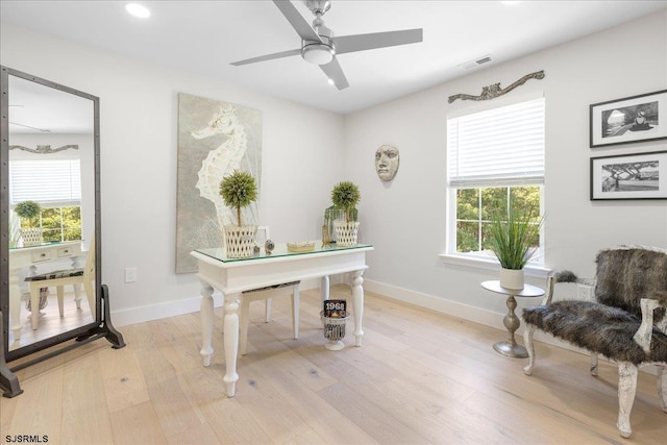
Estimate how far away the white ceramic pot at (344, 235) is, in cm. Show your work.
Endpoints: (333, 232), (358, 232)
True size: about 19.5 cm
Size in the image = 358 - 333 = 25 px
Focal length: about 300 px
Depth = focal length * true size / size in the image = 300 * 19.5 / 25 = 234.0 cm
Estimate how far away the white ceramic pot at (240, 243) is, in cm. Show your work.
Endpoints: (223, 241), (255, 241)
True size: about 19.5 cm
Size in the image = 255 - 223 = 32 px
Depth = focal length * true size / size in the image = 300 * 19.5 / 32 = 182.8 cm
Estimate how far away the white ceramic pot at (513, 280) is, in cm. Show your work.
Endpoints: (499, 279), (524, 279)
True size: about 18.2 cm
Size in the image = 524 - 499 = 25 px
Depth = focal length * true size / size in the image = 300 * 18.2 / 25 = 218.4 cm
